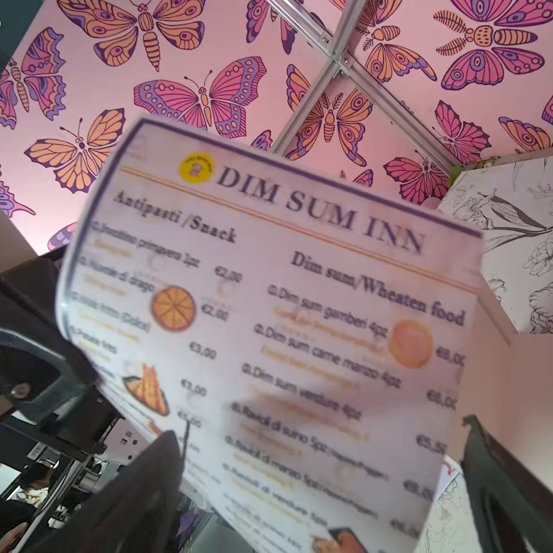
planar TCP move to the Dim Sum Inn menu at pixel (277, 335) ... 1.3 centimeters left; 3.1 centimeters up
